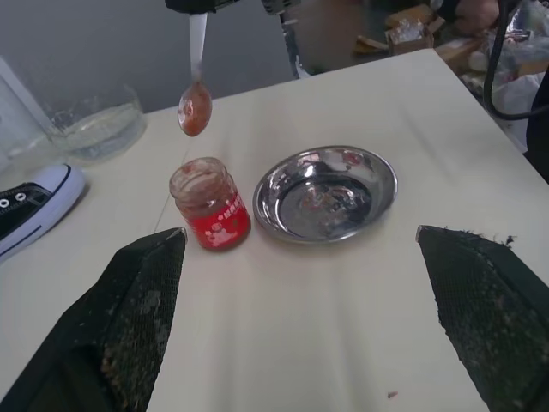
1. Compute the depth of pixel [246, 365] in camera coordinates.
Approximately 25 centimetres.
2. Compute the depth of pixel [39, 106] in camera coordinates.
Approximately 67 centimetres.
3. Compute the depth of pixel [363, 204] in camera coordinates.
Approximately 32 centimetres.
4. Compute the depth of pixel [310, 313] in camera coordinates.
Approximately 26 centimetres.
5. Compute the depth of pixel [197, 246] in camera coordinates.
Approximately 35 centimetres.
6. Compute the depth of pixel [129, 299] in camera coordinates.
Approximately 6 centimetres.
